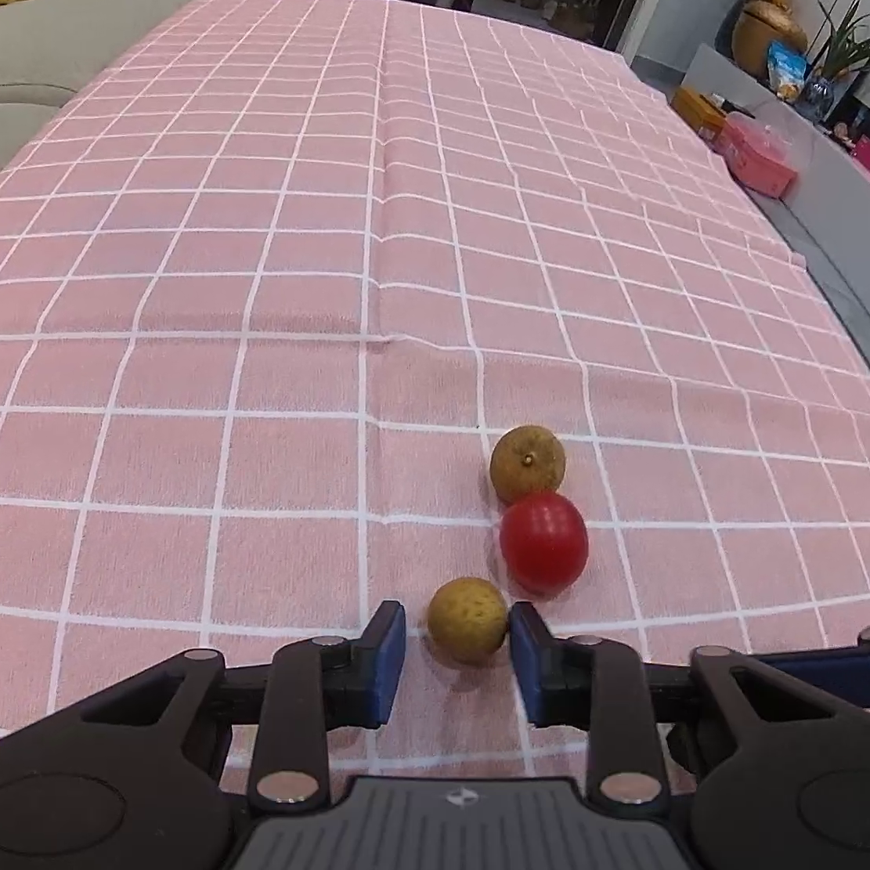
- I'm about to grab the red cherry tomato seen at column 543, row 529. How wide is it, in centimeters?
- Width-wise, the red cherry tomato seen at column 543, row 529 comes in at 2.8 centimeters.
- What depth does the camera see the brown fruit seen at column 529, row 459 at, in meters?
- The brown fruit seen at column 529, row 459 sits 0.191 meters from the camera.
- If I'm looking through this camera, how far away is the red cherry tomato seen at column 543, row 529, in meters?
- The z-distance from the camera to the red cherry tomato seen at column 543, row 529 is 0.177 meters.
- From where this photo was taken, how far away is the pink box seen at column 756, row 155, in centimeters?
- In camera coordinates, the pink box seen at column 756, row 155 has a depth of 150.3 centimeters.
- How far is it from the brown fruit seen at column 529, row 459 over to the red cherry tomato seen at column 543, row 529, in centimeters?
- The straight-line distance between the brown fruit seen at column 529, row 459 and the red cherry tomato seen at column 543, row 529 is 2.6 centimeters.
